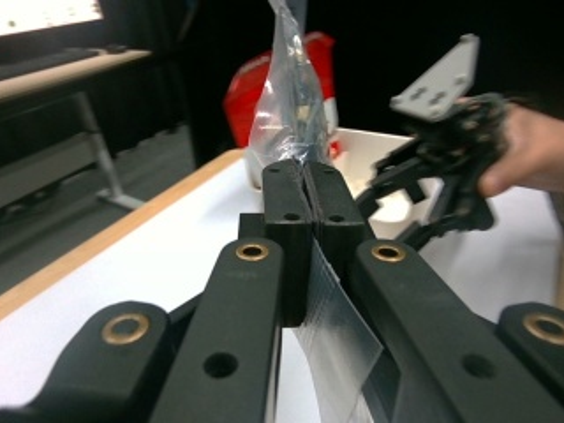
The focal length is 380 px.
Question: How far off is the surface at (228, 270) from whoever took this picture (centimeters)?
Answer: 7.2

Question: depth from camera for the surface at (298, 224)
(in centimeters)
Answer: 8.7

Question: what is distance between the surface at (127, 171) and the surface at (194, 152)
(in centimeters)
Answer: 82.7

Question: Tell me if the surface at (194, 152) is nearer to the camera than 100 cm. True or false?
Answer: False.

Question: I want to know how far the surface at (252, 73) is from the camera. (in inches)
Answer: 17.1

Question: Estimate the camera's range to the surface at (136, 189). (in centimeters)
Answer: 207.0

